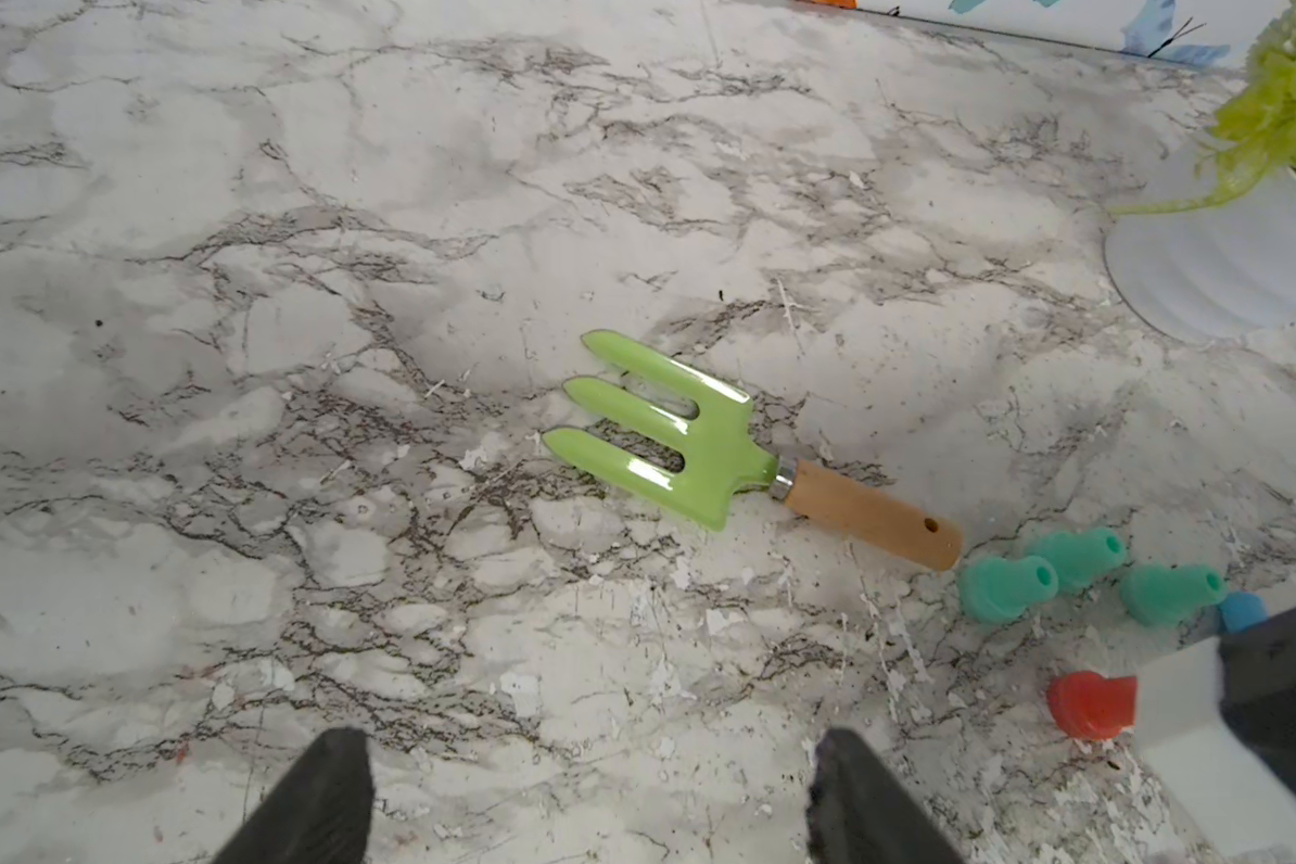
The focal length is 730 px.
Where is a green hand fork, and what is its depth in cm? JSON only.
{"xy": [726, 462], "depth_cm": 33.7}
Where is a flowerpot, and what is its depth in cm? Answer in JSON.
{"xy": [1218, 272], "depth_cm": 41.3}
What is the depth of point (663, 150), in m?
0.423
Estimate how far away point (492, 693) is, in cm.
27.9
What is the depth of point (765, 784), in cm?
28.9
